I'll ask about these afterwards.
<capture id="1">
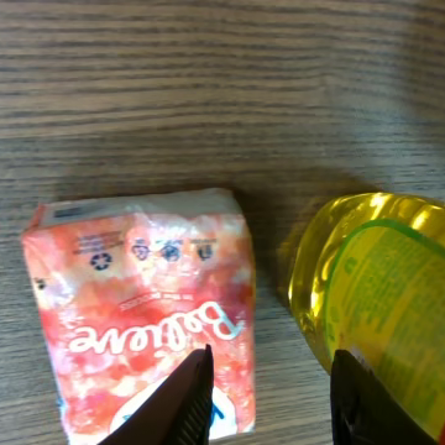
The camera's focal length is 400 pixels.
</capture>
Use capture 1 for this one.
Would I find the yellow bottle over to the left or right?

right

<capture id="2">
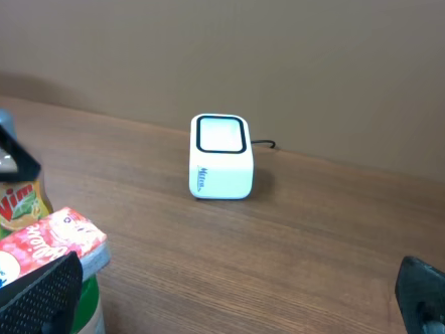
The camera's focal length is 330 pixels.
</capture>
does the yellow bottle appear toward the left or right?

left

